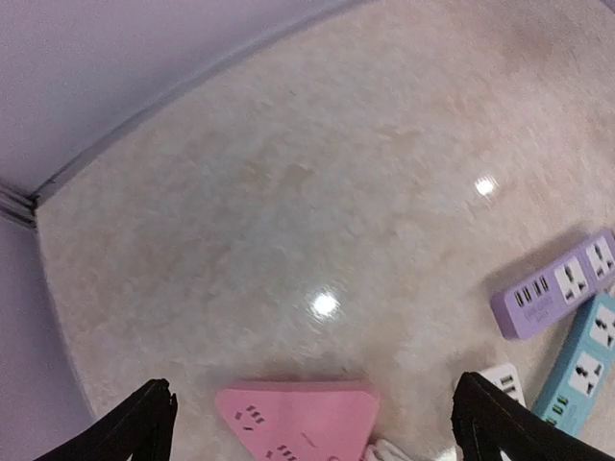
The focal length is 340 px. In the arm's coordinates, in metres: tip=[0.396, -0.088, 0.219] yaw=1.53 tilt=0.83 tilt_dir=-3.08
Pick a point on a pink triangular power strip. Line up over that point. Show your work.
Pink triangular power strip: pixel (284, 422)
Going straight down, the gripper lands at: (338, 369)
Offset right in the picture ≈ -0.041 m
Offset up in the picture ≈ -0.041 m
Picture right, in the arm's axes = (cos(yaw), sin(yaw)) = (cos(1.53), sin(1.53)) = (0.041, 0.999)
Picture up, in the arm's axes = (-sin(yaw), cos(yaw)) = (-0.999, 0.041)
Move = offset right × picture right + offset up × picture up = -0.041 × (0.041, 0.999) + (-0.041) × (-0.999, 0.041) = (0.039, -0.043) m
Target = tip + move = (0.396, -0.088) + (0.039, -0.043) = (0.435, -0.131) m
Distance to move = √(0.039² + (-0.043)²) = 0.058 m
Lined up already (within 0.02 m)? 0.058 ≥ 0.02, so no
